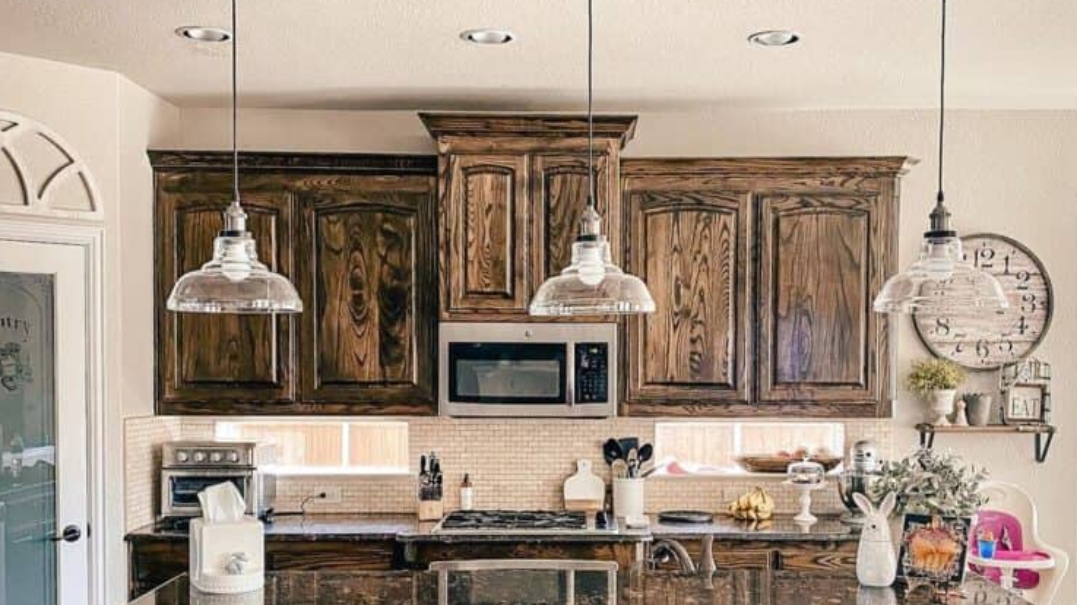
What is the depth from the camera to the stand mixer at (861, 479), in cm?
508.6
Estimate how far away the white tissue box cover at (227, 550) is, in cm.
263.3
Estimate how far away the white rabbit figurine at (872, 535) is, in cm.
272.1
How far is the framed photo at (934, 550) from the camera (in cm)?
265.8
